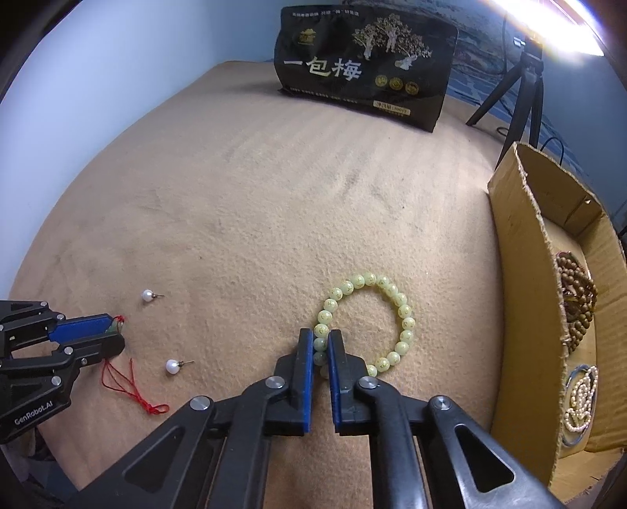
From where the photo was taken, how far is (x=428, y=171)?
196 mm

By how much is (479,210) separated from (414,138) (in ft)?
0.375

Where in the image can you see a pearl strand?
(581, 399)

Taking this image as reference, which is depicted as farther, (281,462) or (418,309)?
(418,309)

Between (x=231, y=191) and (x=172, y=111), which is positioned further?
(x=172, y=111)

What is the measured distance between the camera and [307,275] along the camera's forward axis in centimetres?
14.6

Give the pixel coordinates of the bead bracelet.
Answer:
(405, 311)

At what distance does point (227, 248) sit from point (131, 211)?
13.4 centimetres

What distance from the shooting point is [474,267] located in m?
0.146

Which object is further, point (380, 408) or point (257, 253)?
point (257, 253)

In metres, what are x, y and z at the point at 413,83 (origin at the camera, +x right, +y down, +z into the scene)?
(0.112, -0.218, 0.197)

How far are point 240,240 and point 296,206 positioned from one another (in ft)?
0.158

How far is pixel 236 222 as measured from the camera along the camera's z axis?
0.550 feet

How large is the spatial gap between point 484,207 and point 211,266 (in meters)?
0.232

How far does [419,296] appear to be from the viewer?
13.8cm

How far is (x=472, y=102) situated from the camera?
0.354m

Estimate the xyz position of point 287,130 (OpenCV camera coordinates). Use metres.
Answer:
(-0.031, -0.155, 0.229)

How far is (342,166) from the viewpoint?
0.196 metres

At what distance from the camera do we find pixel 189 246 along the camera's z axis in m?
0.160
